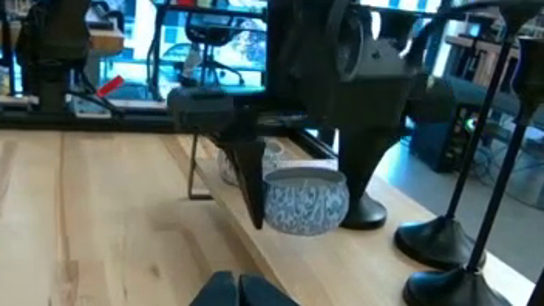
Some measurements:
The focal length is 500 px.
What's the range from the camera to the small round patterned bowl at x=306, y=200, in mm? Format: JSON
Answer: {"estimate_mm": 322}
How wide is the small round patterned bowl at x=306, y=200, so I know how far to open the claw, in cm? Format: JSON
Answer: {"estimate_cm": 5.4}
